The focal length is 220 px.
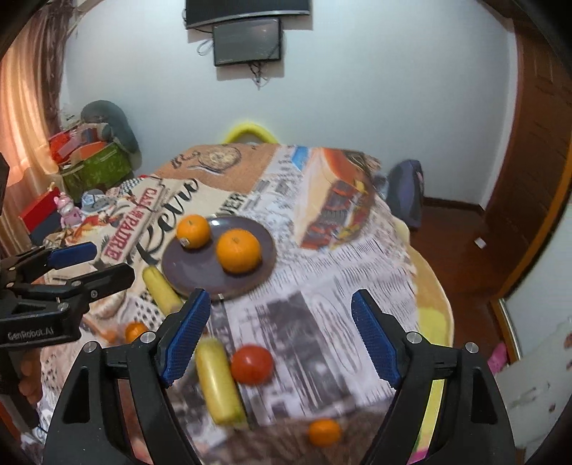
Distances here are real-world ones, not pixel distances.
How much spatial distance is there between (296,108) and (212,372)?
136.8cm

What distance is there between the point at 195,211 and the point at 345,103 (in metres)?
1.169

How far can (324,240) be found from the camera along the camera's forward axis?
0.392 meters

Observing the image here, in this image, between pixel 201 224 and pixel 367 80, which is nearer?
pixel 201 224

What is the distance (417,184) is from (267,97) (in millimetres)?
1079

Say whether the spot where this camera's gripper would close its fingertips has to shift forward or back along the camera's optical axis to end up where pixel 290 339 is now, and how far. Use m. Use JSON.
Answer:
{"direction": "forward", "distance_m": 0.129}

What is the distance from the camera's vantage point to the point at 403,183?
4.012 ft

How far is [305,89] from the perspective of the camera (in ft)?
3.617

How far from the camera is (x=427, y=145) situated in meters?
1.218

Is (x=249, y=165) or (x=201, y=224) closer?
(x=201, y=224)

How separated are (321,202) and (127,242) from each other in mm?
435

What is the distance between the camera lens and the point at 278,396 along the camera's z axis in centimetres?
20.2

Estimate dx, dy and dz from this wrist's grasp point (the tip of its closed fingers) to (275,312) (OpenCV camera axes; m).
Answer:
(-0.007, 0.066, 0.162)

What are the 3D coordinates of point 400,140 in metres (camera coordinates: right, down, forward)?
(0.823, -0.655, 1.236)

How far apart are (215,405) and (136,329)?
142 millimetres

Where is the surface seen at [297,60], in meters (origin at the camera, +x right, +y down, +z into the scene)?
(0.104, -1.025, 0.980)

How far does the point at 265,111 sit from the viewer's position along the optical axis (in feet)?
3.976

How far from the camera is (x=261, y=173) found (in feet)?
1.935

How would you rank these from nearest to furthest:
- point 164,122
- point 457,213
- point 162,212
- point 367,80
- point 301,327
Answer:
point 301,327, point 162,212, point 367,80, point 164,122, point 457,213

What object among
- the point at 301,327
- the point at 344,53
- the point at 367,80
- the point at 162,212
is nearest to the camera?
the point at 301,327

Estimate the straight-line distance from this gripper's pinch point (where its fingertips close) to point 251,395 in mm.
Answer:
164

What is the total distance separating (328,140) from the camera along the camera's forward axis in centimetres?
130.4

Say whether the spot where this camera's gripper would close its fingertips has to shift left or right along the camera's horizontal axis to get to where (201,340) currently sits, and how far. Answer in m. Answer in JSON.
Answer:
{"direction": "left", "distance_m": 0.090}

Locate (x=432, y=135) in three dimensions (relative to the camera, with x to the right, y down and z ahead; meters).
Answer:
(1.076, -0.716, 1.163)

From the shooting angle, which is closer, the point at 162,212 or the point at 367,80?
the point at 162,212

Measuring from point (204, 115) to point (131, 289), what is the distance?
4.244 feet

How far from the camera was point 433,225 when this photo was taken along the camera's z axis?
1.352 metres
